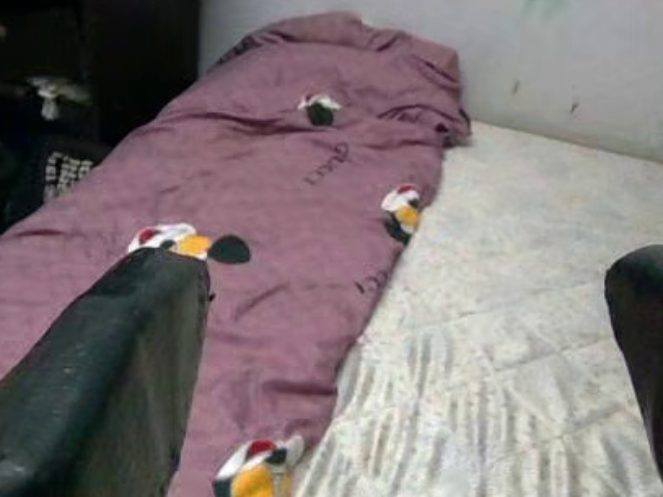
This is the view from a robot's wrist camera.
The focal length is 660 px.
A straight line from the surface at (505, 199) to the surface at (471, 457) would be 20 in long.
Measured from the camera, the surface at (505, 199) is 40 in away.
Of the surface at (284, 67) and the surface at (471, 457), the camera is closer to the surface at (471, 457).
The surface at (243, 124) is more remote from the camera than the surface at (256, 419) by 18 in.
Seen from the camera, the surface at (380, 96) lies at a depth of 44 in.
